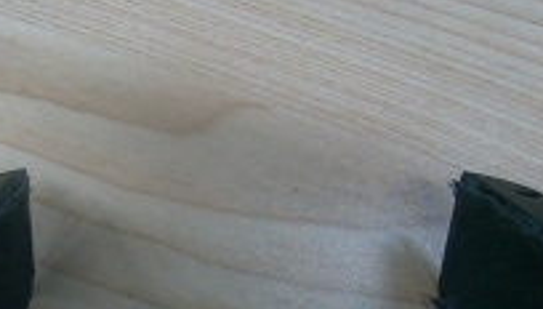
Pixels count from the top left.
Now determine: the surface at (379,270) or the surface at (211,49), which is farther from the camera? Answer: surface at (211,49)
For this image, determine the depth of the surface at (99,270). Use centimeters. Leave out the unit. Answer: 10.1
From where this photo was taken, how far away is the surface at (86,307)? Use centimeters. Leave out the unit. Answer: 9.8
